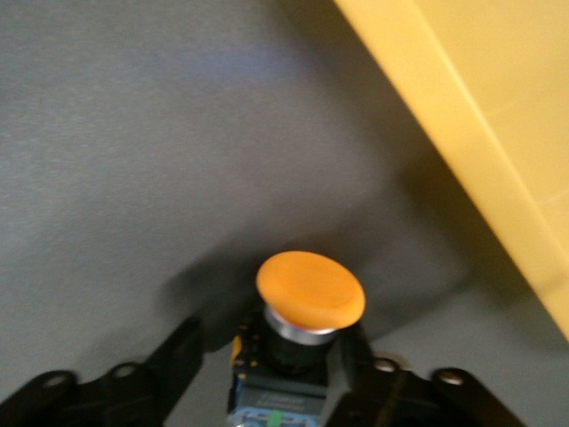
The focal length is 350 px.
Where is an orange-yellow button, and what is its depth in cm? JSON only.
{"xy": [311, 289], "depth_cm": 11.7}
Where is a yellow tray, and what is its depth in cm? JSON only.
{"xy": [478, 67], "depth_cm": 11.7}
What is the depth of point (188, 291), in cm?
14.1
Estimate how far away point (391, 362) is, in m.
0.113
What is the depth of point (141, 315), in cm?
14.3
